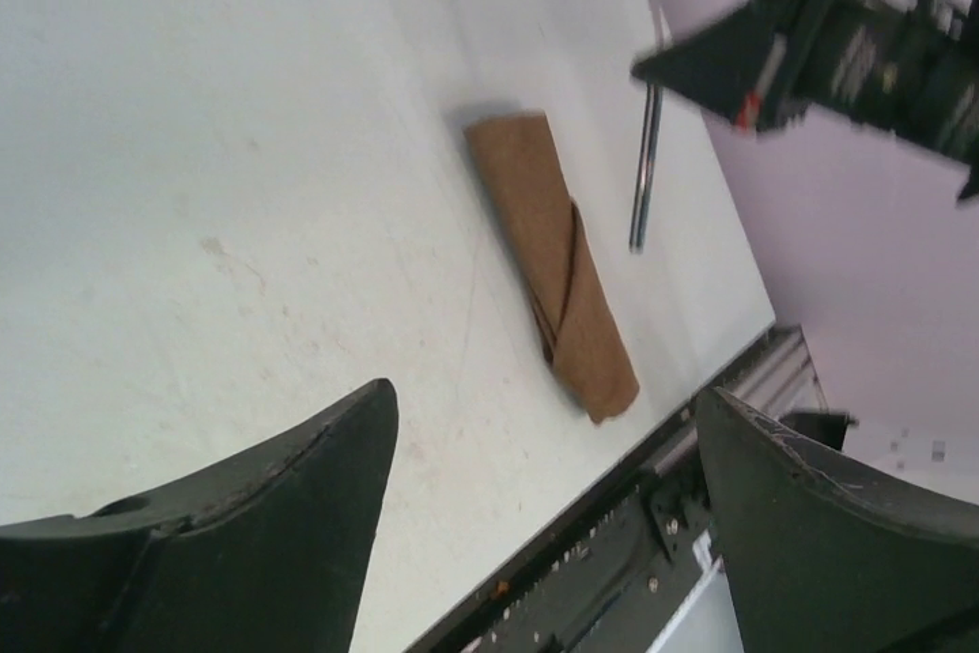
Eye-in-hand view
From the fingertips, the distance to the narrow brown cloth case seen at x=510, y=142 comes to 347 millimetres.
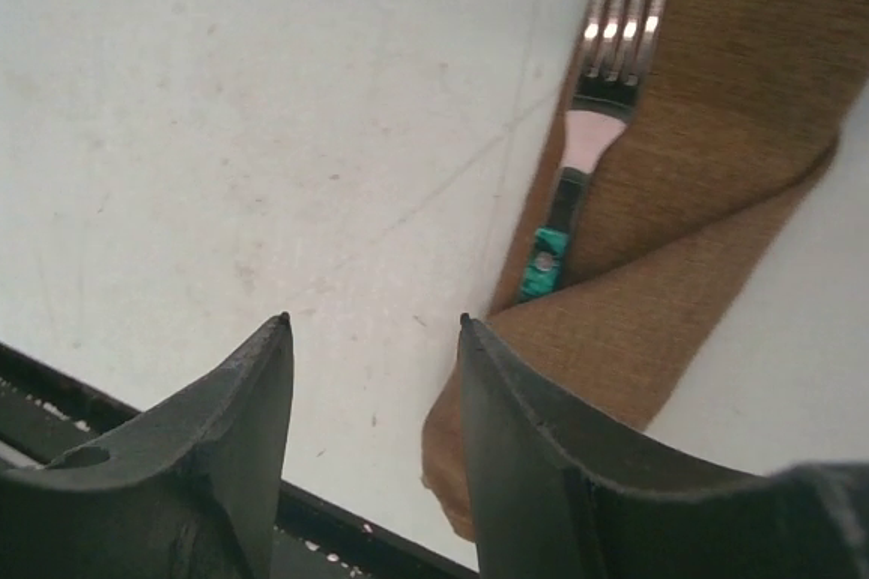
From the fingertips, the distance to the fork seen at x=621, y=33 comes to 151 millimetres.
